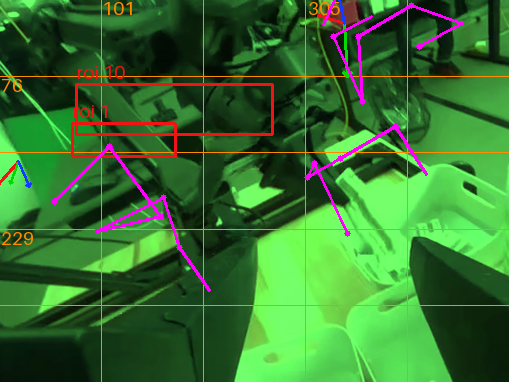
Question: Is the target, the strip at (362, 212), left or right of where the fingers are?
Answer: right

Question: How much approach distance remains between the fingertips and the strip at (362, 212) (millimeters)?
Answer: 191mm

